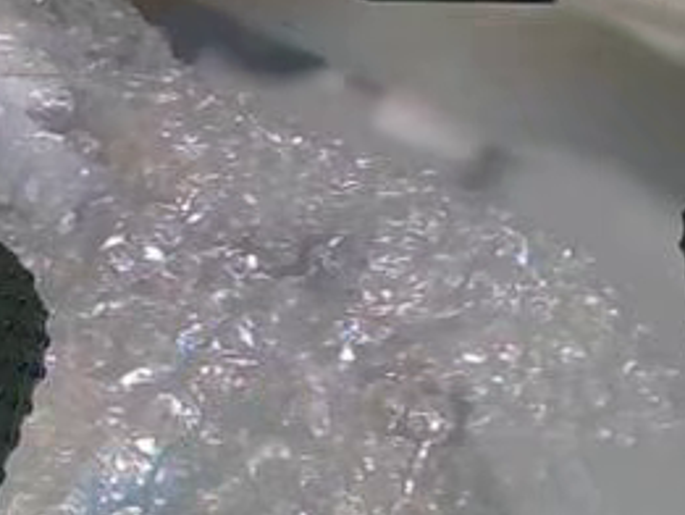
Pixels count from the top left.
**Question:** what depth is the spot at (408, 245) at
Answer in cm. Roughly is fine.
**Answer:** 19 centimetres or so.

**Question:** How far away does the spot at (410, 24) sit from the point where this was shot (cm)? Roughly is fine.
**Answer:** 26 centimetres, roughly.

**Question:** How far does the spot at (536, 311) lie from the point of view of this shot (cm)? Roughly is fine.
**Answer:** About 18 centimetres from the camera.

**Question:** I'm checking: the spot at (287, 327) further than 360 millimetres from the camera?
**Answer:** no

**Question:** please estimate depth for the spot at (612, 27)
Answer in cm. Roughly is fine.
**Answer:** Somewhere near 27 centimetres.

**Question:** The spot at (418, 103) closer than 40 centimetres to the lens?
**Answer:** yes

